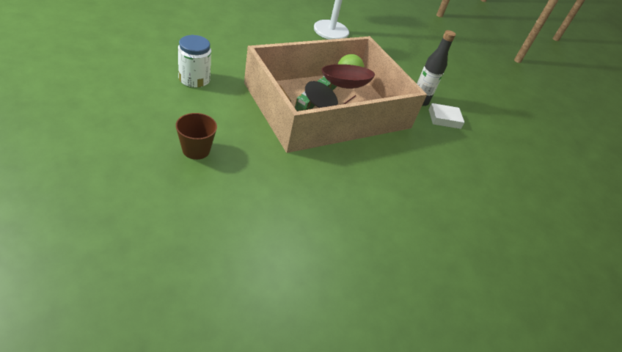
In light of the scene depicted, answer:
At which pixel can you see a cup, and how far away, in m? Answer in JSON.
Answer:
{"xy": [196, 130], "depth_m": 1.053}

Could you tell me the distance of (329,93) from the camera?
1244mm

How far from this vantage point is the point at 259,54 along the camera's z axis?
1.214 meters

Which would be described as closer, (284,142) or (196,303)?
(196,303)

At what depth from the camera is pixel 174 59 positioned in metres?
1.291

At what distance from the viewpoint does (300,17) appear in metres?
1.621

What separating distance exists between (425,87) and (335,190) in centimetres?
49.7

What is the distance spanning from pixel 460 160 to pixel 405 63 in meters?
0.477

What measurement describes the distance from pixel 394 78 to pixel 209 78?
52.7cm

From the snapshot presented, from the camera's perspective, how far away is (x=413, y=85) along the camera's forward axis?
1220mm

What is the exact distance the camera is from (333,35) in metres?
1.547

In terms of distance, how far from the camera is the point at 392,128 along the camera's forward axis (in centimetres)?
124.0

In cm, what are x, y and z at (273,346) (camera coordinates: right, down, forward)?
(-6.4, 29.4, 76.4)

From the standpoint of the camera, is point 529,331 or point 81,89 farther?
point 81,89

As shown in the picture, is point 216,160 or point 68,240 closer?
point 68,240

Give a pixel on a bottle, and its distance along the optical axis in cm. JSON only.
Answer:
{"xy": [436, 67], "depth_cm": 127.7}

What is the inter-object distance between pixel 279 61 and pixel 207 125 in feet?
1.118

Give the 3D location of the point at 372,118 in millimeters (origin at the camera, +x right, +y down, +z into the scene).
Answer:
(161, -151, 1164)

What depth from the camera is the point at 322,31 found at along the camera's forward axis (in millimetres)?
1550
